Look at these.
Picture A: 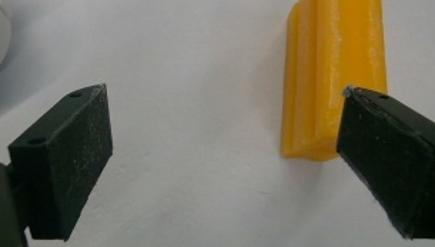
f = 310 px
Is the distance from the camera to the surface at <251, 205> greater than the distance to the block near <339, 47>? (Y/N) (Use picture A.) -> Y
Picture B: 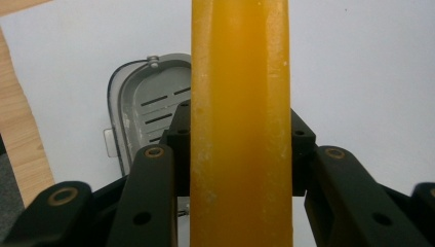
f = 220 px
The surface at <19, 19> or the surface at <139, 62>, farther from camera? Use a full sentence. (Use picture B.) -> Seen from the camera, of the surface at <19, 19> and the surface at <139, 62> the further one is the surface at <19, 19>.
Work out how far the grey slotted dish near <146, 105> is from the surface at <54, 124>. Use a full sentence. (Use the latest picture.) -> distance from the grey slotted dish near <146, 105> to the surface at <54, 124> is roughly 96 mm
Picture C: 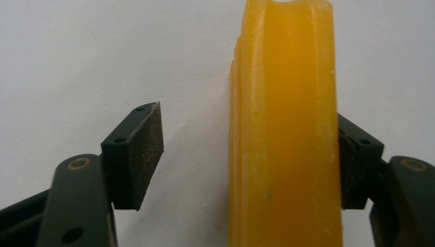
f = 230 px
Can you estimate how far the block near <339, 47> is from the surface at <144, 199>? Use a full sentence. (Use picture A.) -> The surface at <144, 199> and the block near <339, 47> are 133 mm apart.
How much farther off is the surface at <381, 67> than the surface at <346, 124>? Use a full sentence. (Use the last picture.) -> The additional distance from the camera to the surface at <381, 67>, beyond the surface at <346, 124>, is 59 mm.
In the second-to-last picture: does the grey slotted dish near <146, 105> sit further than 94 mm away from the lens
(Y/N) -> Y
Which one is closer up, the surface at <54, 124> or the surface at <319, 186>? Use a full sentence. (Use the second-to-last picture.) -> In the depth comparison of the surface at <54, 124> and the surface at <319, 186>, the closer one is the surface at <319, 186>.
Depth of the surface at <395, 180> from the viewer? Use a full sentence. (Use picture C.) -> In camera coordinates, the surface at <395, 180> has a depth of 65 mm.
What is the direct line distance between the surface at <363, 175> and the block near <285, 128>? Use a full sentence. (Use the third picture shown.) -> The surface at <363, 175> and the block near <285, 128> are 32 mm apart.
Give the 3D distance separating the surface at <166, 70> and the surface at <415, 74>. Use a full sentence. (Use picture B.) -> The vector from the surface at <166, 70> to the surface at <415, 74> has a length of 282 mm.
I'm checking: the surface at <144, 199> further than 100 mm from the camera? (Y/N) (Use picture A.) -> Y
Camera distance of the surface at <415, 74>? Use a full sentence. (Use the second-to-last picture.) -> The surface at <415, 74> lies at roughly 256 mm from the camera.
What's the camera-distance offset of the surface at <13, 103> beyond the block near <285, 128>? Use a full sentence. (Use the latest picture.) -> With the block near <285, 128> set to zero depth, the surface at <13, 103> sits at 68 mm.
